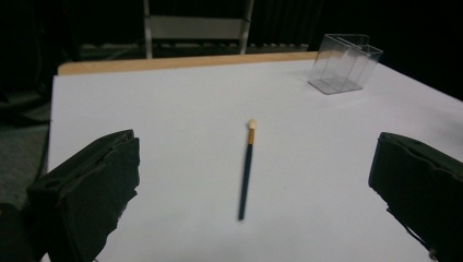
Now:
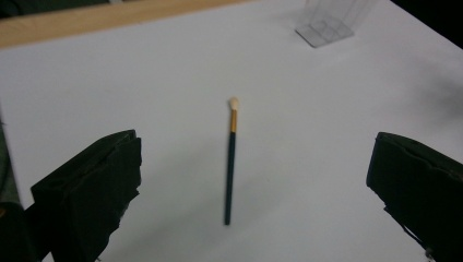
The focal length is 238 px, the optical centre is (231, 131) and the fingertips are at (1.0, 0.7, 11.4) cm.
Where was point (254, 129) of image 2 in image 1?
[271, 145]
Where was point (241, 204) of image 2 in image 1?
[256, 205]
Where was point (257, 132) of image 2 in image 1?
[273, 148]
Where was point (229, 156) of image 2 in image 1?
[245, 163]
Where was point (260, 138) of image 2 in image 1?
[276, 152]
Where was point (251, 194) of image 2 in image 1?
[267, 197]
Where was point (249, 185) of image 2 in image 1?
[264, 187]
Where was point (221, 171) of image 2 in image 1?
[236, 174]
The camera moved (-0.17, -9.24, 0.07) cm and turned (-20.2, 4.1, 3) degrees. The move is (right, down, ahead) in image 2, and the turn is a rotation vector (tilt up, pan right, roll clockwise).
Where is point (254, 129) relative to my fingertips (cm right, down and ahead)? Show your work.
Same point in image 1: (271, 145)
Lens distortion: small
With the camera's turn undone = (271, 145) rotated by (20.2, -4.1, -3) degrees = (253, 57)
Parallax in y = 57 - 129 = -72 px
Pixels from centre = 57 - 131 = -74 px
Depth = (focal length × move down - pixels from centre × move ahead) / parallax = (238 × (-9.24) - (-74) × 0.07) / (-72) = (-2199.12 - (-5.18)) / (-72) = -2193.94 / (-72) = 30.5 cm
Right of the camera = (x - centre x) × depth / focal length = (254 - 231) × 30.5 / 238 = 2.9 cm
Down from the camera = (y - centre y) × depth / focal length = (129 - 131) × 30.5 / 238 = -0.3 cm
From the fingertips = (right, down, depth) - fingertips = (2.9, -0.3, 30.5) - (1.0, 0.7, 11.4) = (1.9, -1.0, 19.1) cm
Between the fingers? no
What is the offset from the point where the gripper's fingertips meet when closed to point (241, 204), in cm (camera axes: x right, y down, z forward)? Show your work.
Same point in image 1: (256, 205)
Lens distortion: small
With the camera's turn undone = (256, 205) rotated by (20.2, -4.1, -3) degrees = (240, 118)
Parallax in y = 118 - 204 = -86 px
Pixels from centre = 118 - 131 = -13 px
Depth = (focal length × move down - pixels from centre × move ahead) / parallax = (238 × (-9.24) - (-13) × 0.07) / (-86) = (-2199.12 - (-0.91)) / (-86) = -2198.21 / (-86) = 25.6 cm
Right of the camera = (x - centre x) × depth / focal length = (241 - 231) × 25.6 / 238 = 1.1 cm
Down from the camera = (y - centre y) × depth / focal length = (204 - 131) × 25.6 / 238 = 7.9 cm
From the fingertips = (right, down, depth) - fingertips = (1.1, 7.9, 25.6) - (1.0, 0.7, 11.4) = (0.1, 7.2, 14.2) cm
Between the fingers? no
